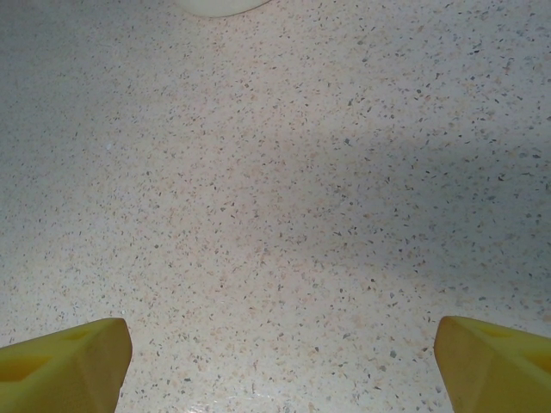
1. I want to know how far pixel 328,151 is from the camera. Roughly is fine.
25 cm.
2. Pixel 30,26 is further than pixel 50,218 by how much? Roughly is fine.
14 cm.
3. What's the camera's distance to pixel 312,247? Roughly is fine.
23 cm.
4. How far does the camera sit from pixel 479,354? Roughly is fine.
7 cm.
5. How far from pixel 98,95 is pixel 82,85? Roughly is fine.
4 cm.
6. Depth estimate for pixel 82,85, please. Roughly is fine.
40 cm.
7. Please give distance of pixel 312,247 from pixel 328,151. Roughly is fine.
7 cm.
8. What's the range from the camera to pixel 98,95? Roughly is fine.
39 cm.
